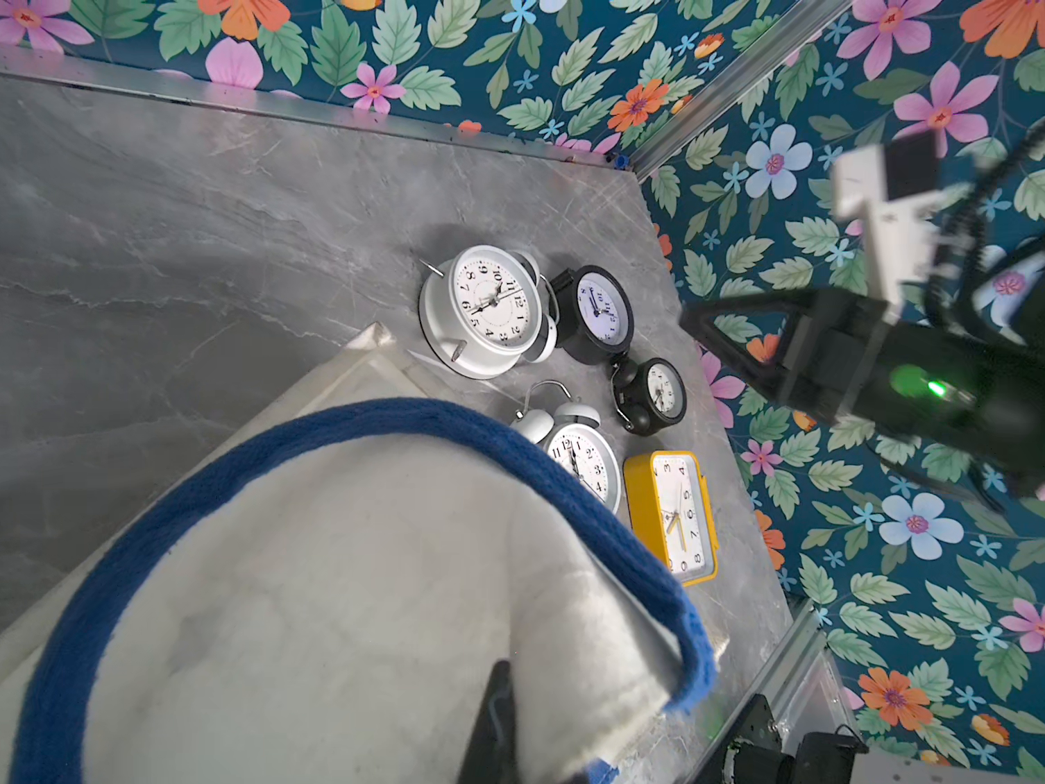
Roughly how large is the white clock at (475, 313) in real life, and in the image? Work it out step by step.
True span ≈ 12.3 cm
Edge pixels: (423, 331), (539, 293)
Span in the image = √((539 - 423)² + (331 - 293)²) = 122 px
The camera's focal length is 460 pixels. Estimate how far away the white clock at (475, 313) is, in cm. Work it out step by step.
Distance = focal length × true span / span in the image = 460 × 12.3 / 122 = 46.4 cm
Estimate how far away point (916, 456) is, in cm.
59.6
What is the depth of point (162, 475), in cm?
29.7
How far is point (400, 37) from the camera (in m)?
0.42
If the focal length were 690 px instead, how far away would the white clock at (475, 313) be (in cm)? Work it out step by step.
Distance = focal length × true span / span in the image = 690 × 12.3 / 122 = 69.6 cm
